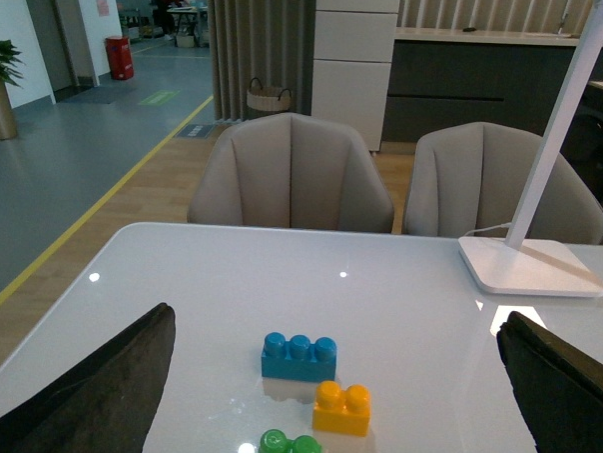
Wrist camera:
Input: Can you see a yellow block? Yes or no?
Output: Yes.
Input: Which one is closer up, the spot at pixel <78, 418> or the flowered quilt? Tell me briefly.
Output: I don't see the flowered quilt anywhere in the frame.
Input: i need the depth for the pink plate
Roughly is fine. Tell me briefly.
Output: This photo doesn't show any pink plate.
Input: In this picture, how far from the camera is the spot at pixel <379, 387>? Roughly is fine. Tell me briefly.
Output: It's roughly 508 millimeters from the lens.
